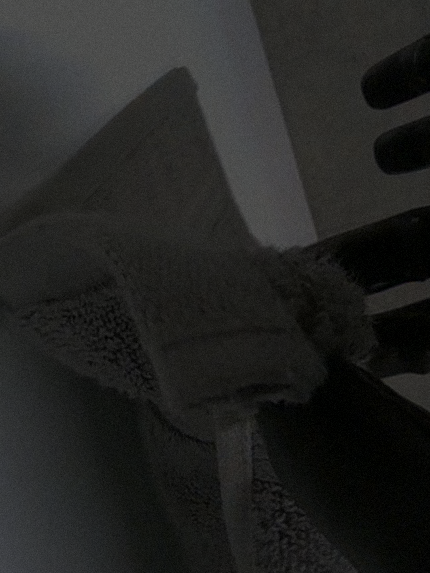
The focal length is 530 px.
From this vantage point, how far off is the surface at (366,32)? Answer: 61.4 centimeters
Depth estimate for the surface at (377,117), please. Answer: 64.6 centimeters
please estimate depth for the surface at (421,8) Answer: 58.6 centimeters
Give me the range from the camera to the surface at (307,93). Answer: 66.0 centimeters
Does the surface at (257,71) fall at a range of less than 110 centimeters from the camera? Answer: yep
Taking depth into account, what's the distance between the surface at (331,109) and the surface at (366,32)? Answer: 9.1 centimeters
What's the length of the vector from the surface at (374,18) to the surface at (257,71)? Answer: 14.6 centimeters
